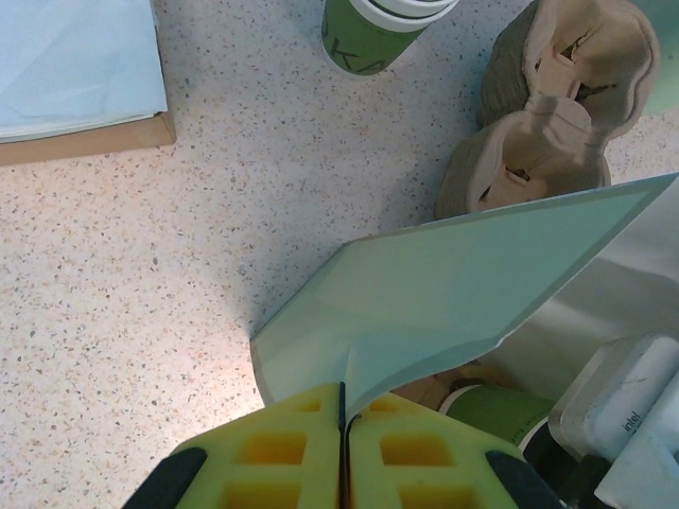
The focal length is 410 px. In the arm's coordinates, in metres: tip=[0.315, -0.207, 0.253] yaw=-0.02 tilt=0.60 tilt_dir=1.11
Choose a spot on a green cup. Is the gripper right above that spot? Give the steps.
Green cup: at (366, 36)
Where the gripper would land: (261, 316)
Offset right in the picture ≈ 0.061 m
Offset up in the picture ≈ 0.191 m
Picture right, in the arm's axes = (cos(yaw), sin(yaw)) = (cos(-0.02), sin(-0.02)) = (1.000, -0.020)
Picture up, in the arm's axes = (-sin(yaw), cos(yaw)) = (0.020, 1.000)
Move = offset right × picture right + offset up × picture up = 0.061 × (1.000, -0.020) + 0.191 × (0.020, 1.000) = (0.065, 0.190) m
Target = tip + move = (0.315, -0.207) + (0.065, 0.190) = (0.380, -0.017) m
Length of the move = √(0.065² + 0.190²) = 0.201 m
Lined up (within 0.02 m)? 0.201 ≥ 0.02, so no
